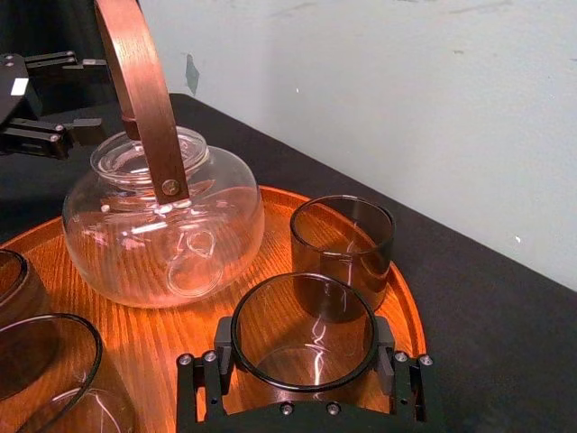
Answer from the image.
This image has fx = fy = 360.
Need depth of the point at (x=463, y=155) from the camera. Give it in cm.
About 30.5 cm.

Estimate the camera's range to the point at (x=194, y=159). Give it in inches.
Its depth is about 9.7 in.

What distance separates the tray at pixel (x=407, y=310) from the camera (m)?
Depth: 0.231 m.

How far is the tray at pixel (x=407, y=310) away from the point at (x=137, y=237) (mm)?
Estimated: 179 mm.

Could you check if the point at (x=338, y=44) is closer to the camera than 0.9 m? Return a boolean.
True

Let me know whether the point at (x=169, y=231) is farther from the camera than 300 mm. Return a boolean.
False

